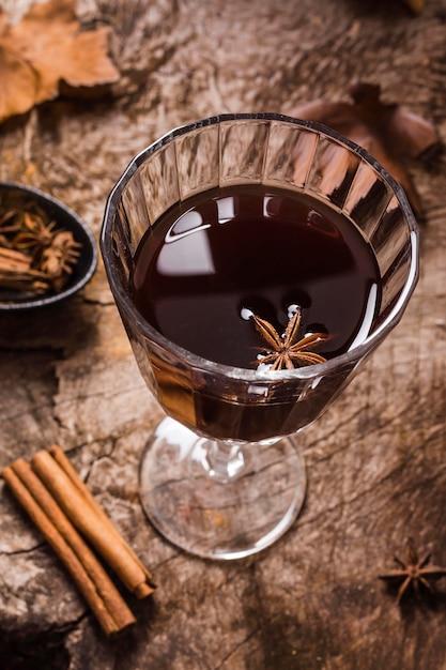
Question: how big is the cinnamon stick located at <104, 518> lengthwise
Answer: 65mm

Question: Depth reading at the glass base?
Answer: 521mm

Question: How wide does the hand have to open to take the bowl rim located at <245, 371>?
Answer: 94mm

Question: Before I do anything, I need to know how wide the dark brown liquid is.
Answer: 81mm

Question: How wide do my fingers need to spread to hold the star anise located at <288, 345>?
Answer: 24mm

